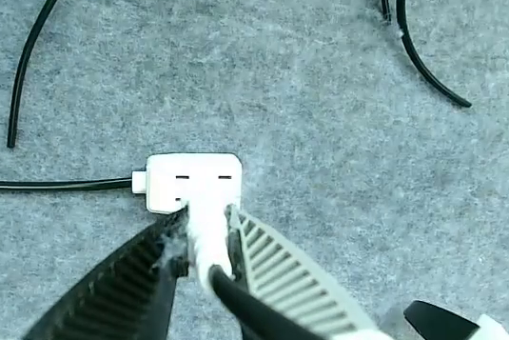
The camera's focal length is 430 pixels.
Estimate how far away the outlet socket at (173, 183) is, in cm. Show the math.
Physical size ~ 5.6 cm
Edges: (132, 183), (241, 183)
Size in the image = 241 - 132 = 109 px
Distance = focal length * physical size / size in the image = 430 * 5.6 / 109 = 22.1 cm
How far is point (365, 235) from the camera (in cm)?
26.9
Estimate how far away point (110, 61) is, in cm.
21.7
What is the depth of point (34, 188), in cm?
22.1
